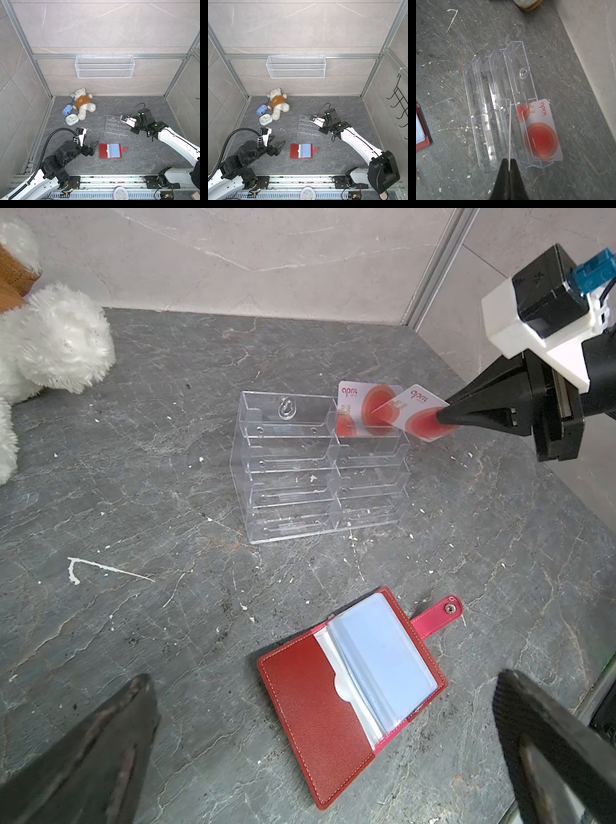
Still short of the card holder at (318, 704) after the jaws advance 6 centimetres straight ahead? yes
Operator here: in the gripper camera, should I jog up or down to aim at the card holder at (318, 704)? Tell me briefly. Down, in the camera frame.
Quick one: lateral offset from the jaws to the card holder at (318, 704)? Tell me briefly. Close to 0.7 centimetres to the left.
